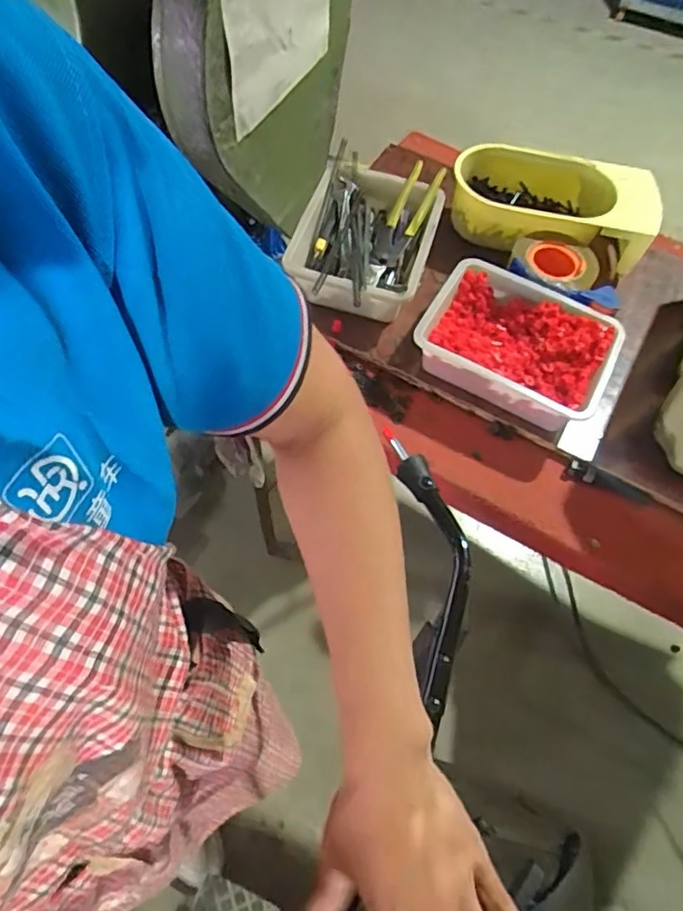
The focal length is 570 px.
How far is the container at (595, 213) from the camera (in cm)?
84.5
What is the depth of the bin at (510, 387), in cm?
75.7
